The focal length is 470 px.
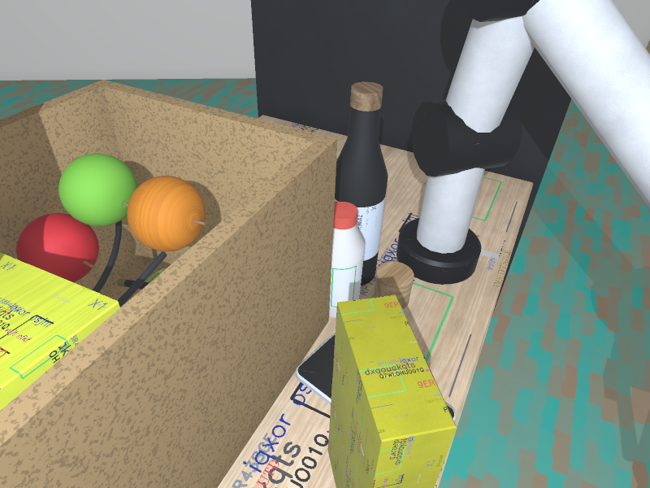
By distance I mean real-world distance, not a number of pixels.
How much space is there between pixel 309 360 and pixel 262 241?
19.3 centimetres

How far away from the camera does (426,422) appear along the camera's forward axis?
0.757 ft

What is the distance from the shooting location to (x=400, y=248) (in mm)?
585

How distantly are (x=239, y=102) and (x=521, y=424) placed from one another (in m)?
2.268

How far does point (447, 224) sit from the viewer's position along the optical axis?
1.770 ft

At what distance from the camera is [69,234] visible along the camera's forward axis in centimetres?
39.6

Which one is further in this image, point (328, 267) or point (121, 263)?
point (121, 263)

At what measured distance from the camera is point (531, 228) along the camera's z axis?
188.6cm

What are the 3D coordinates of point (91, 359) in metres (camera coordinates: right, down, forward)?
(-0.104, 0.051, 0.210)

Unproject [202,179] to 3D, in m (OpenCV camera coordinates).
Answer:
(-0.121, -0.064, 0.467)

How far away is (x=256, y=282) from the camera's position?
1.088ft

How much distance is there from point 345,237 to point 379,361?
22.1 cm

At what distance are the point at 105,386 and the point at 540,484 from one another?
3.862 feet

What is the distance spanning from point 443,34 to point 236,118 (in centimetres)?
43.9

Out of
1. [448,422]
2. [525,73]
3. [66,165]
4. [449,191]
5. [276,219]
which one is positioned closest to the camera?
[448,422]

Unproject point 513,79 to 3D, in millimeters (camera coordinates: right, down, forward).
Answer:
(169, -147, 423)

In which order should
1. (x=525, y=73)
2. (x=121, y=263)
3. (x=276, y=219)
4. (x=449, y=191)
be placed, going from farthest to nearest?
(x=525, y=73) > (x=121, y=263) > (x=449, y=191) > (x=276, y=219)

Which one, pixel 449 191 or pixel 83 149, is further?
pixel 449 191

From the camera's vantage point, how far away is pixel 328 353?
47.9cm

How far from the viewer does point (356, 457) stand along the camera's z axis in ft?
0.942

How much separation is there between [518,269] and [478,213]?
1.110 meters

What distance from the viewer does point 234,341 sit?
0.329 metres
